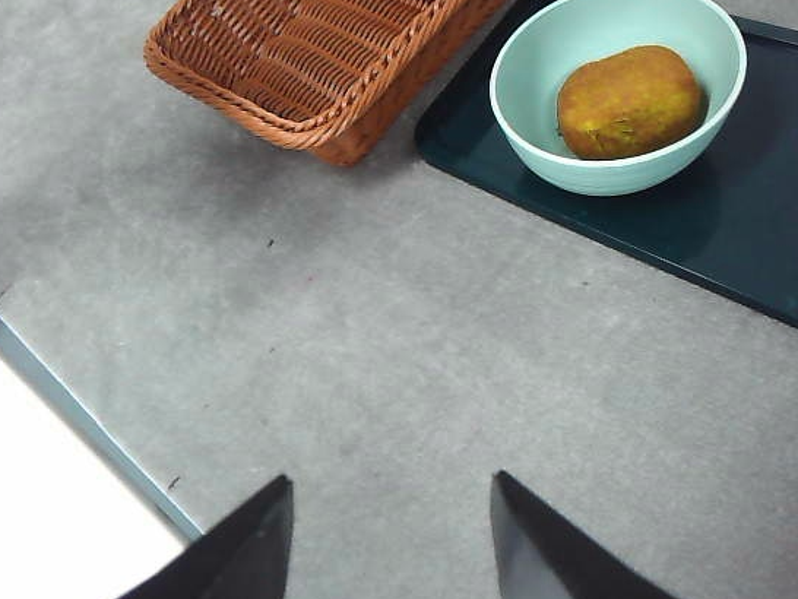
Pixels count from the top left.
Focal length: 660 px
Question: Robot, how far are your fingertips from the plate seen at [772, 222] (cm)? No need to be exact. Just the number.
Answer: 29

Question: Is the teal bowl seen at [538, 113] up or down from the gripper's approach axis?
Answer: up

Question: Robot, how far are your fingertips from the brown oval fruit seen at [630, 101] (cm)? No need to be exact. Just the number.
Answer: 28

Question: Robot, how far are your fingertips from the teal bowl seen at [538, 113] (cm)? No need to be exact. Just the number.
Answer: 31

